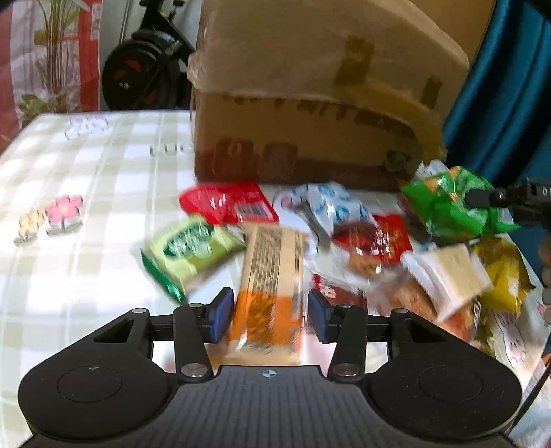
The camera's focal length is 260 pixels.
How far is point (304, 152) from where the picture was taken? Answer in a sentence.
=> In this image, the depth of point (304, 152) is roughly 23.8 centimeters.
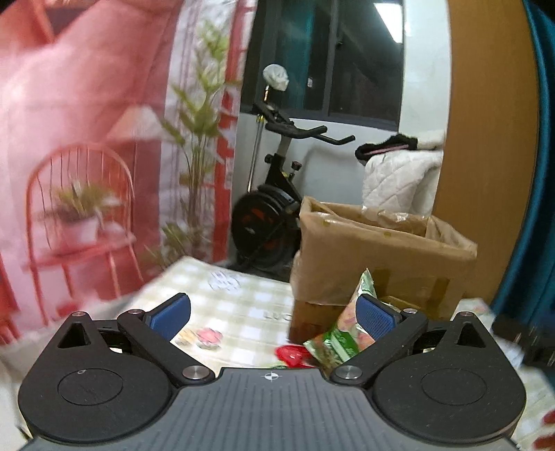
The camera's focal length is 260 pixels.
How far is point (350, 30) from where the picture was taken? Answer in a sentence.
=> In this image, the depth of point (350, 30) is roughly 136.6 centimeters.
